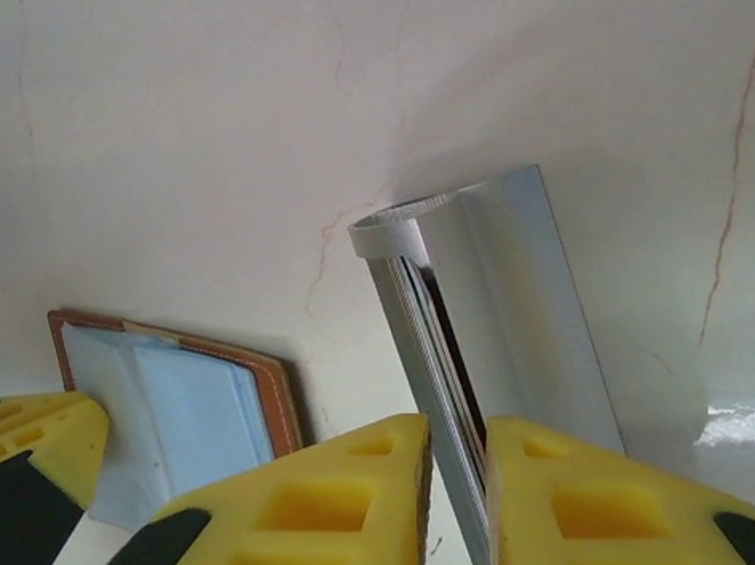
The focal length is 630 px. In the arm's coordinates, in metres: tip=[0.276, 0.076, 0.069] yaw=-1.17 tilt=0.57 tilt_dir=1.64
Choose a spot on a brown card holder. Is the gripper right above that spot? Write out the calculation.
Brown card holder: at (267, 369)
Spot straight below the gripper: (593, 306)
Gap right in the image ≈ -0.101 m
Gap up in the image ≈ -0.044 m
Image right, in the arm's axes = (cos(yaw), sin(yaw)) = (cos(-1.17), sin(-1.17)) = (0.390, -0.921)
Image up, in the arm's axes = (-sin(yaw), cos(yaw)) = (0.921, 0.390)
Move = gap right × image right + gap up × image up = -0.101 × (0.390, -0.921) + (-0.044) × (0.921, 0.390) = (-0.080, 0.076) m
Goal = tip + move = (0.276, 0.076) + (-0.080, 0.076) = (0.196, 0.152) m
Length of the move = √((-0.080)² + 0.076²) = 0.110 m
Lined up (within 0.02 m)? 0.110 ≥ 0.02, so no
